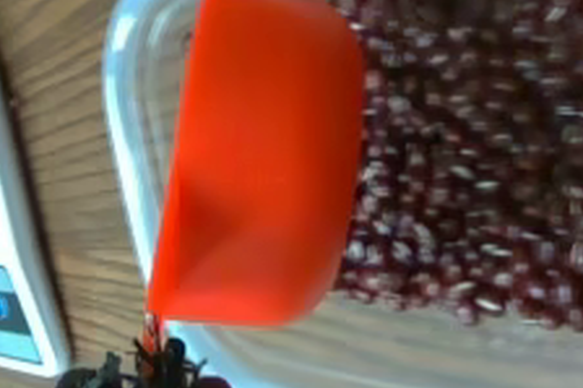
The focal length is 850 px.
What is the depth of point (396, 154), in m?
0.214
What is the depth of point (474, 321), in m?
0.204
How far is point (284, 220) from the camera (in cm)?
14.1
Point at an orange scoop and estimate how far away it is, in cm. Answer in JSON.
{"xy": [251, 240], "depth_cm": 14.0}
